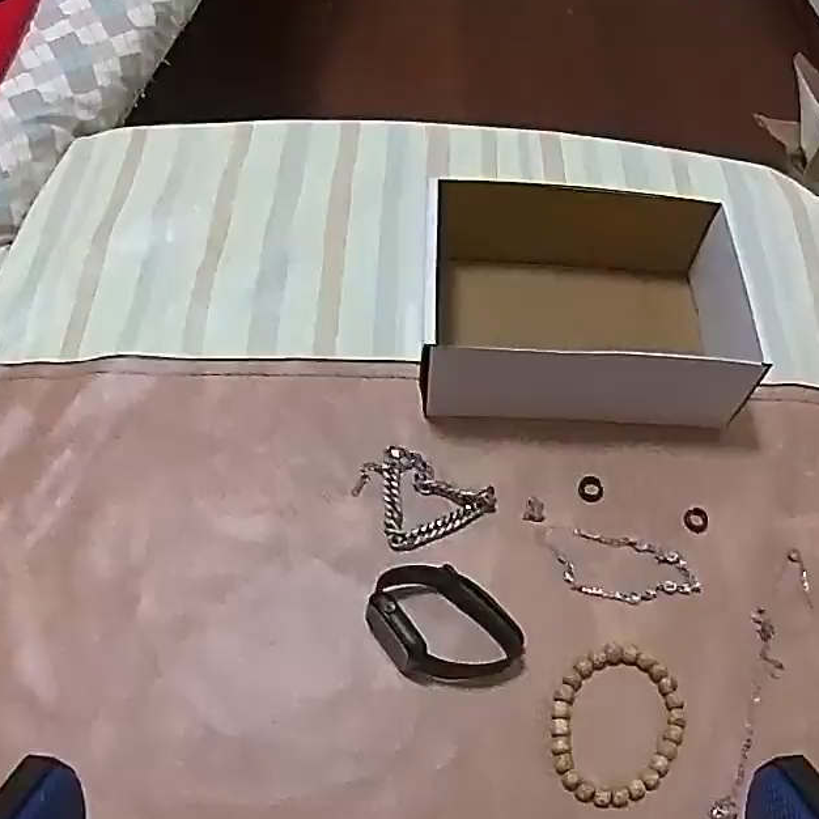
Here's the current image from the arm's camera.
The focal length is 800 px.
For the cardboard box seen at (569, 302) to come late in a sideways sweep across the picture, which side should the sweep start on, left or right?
left
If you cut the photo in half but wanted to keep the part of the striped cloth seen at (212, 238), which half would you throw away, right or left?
right
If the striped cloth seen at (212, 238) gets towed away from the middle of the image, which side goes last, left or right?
right
